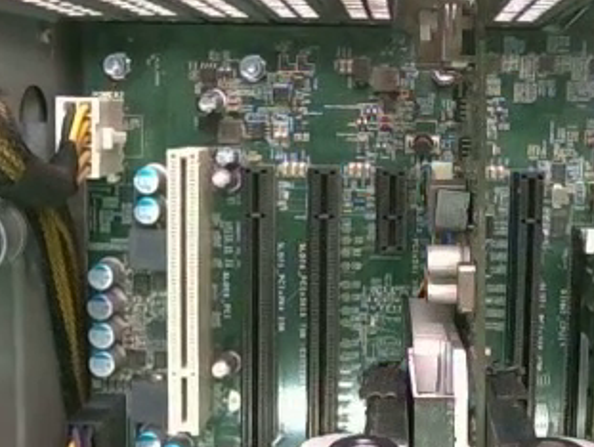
what is distance between the gpu located at column 436, row 381 and the motherboard located at column 354, row 106
(A) 6.4 centimetres
(B) 19.3 centimetres
(C) 11.1 centimetres
Answer: C
Q: distance between the spot at column 346, row 6 and the spot at column 121, row 172?
(A) 5.3 centimetres
(B) 9.3 centimetres
Answer: B
Looking at this photo, is the gpu located at column 436, row 381 farther from the camera than the motherboard located at column 354, row 106?
(A) No
(B) Yes
Answer: A
Is distance camera to the spot at column 346, row 6 smaller than 10 centimetres?
(A) Yes
(B) No
Answer: B
